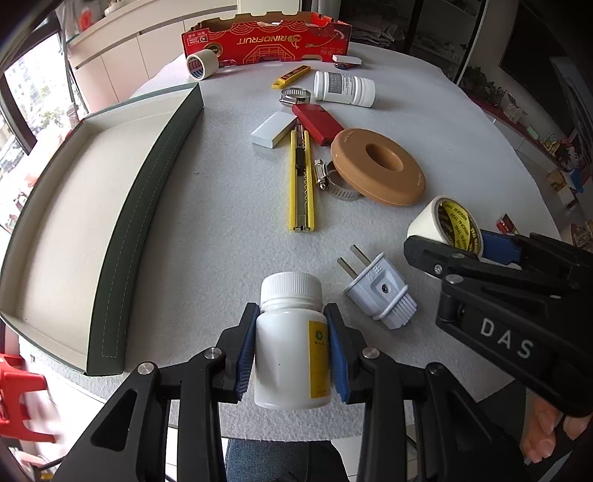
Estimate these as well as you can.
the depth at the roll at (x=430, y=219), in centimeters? 11.2 cm.
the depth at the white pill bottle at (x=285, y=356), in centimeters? 8.5 cm.
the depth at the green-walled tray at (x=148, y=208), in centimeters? 14.8 cm.
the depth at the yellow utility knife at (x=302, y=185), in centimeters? 16.2 cm.
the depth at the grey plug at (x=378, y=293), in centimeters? 12.0 cm.
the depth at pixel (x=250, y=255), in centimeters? 14.5 cm.
